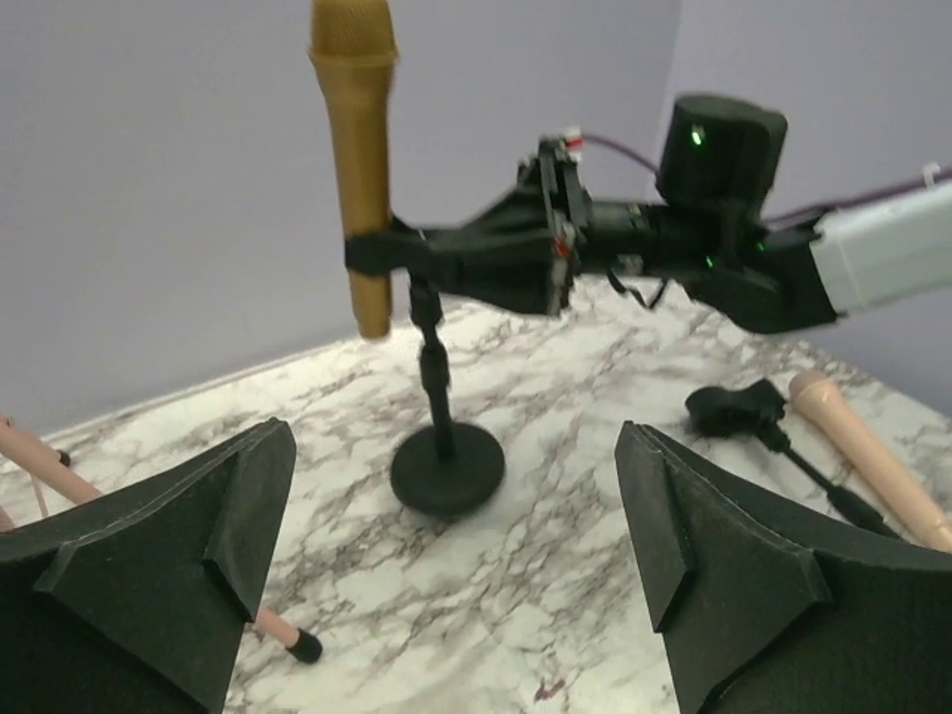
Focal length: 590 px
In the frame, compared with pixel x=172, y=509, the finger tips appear higher.
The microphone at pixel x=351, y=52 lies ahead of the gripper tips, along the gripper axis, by 237 millimetres.
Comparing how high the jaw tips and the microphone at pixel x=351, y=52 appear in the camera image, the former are lower.
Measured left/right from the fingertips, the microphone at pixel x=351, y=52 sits 60 millimetres to the left.
